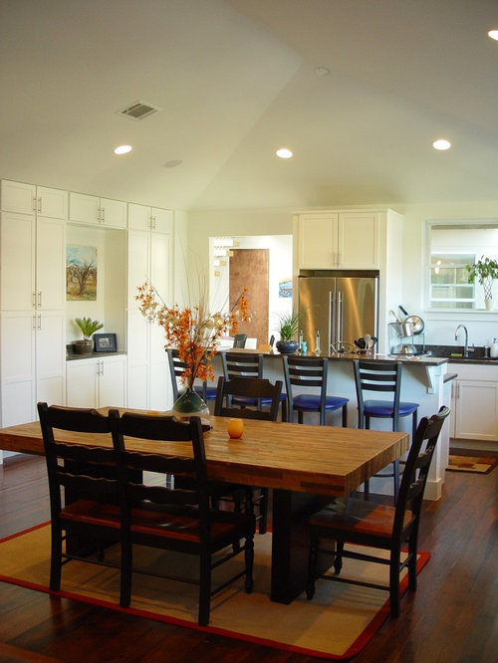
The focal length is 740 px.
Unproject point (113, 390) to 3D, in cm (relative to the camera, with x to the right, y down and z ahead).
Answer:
(-145, 63, 791)

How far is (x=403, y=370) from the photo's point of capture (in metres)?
5.70

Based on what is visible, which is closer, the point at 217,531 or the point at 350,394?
the point at 217,531

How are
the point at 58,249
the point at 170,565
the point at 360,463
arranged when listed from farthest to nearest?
the point at 58,249, the point at 170,565, the point at 360,463

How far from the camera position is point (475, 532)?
467cm

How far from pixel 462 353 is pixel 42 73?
197 inches

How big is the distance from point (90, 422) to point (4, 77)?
283 cm

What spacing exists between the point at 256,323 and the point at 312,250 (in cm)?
332

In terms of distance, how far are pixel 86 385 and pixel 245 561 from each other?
4.11 meters

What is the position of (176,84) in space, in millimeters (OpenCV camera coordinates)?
(-581, -1992, 5949)

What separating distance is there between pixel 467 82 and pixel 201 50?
6.50ft

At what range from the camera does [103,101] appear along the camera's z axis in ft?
19.0

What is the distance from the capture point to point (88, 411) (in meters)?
3.43

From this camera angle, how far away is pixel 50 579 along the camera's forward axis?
3725 mm

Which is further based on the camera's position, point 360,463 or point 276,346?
point 276,346

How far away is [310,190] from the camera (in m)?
8.22

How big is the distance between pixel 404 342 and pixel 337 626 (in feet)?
16.7

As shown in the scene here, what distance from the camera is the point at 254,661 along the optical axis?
3014mm

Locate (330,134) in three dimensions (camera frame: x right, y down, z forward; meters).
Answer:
(0.78, -1.90, 7.12)

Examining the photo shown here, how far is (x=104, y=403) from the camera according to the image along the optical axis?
25.5 ft

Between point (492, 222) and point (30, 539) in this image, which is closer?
point (30, 539)

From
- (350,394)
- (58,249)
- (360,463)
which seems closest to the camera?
(360,463)

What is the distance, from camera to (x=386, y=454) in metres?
3.58
